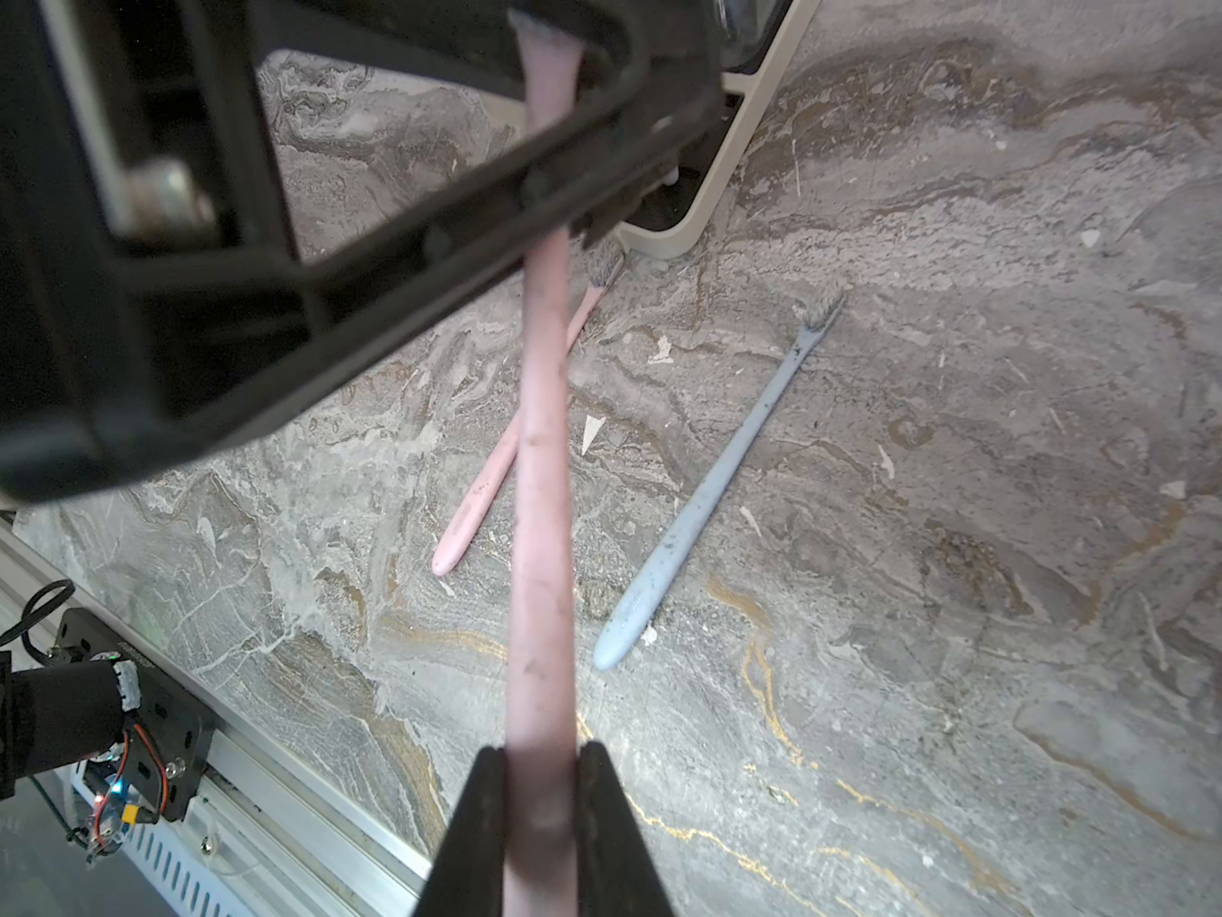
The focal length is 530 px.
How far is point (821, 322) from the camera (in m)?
0.222
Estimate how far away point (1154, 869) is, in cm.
17.1
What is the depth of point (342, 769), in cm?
31.4
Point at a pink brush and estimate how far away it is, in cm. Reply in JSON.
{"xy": [472, 510], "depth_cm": 28.9}
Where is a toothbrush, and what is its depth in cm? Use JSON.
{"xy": [648, 590], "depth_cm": 24.2}
